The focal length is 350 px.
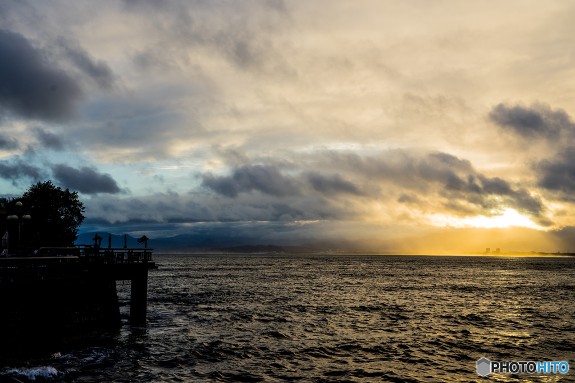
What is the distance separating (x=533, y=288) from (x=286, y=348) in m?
60.8

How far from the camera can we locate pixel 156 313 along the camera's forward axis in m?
35.6

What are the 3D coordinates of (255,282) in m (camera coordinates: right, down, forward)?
(-6.58, 18.86, 72.44)

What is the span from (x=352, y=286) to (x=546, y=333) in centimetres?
3787

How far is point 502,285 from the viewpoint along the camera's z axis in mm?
69500

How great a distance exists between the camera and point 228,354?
867 inches

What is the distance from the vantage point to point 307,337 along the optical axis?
2614 cm

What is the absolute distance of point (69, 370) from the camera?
59.1 feet

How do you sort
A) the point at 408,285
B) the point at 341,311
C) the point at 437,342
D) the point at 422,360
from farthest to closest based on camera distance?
the point at 408,285, the point at 341,311, the point at 437,342, the point at 422,360

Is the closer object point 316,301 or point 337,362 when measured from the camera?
point 337,362

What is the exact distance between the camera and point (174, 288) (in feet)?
193

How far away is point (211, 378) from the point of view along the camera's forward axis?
58.8 feet

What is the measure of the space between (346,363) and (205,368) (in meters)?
8.09

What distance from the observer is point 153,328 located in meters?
28.6

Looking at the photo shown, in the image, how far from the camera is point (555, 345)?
2423 centimetres

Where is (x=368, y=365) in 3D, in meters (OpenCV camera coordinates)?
(4.66, 9.99, 20.05)

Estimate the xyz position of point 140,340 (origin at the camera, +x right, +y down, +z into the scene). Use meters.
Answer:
(-10.46, 10.64, 24.89)

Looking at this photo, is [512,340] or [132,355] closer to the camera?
[132,355]

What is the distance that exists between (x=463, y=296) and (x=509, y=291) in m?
13.7

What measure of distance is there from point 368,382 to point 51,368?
632 inches

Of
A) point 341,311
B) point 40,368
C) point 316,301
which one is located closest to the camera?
point 40,368

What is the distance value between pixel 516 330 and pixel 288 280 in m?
52.1

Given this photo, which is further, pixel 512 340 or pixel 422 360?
pixel 512 340
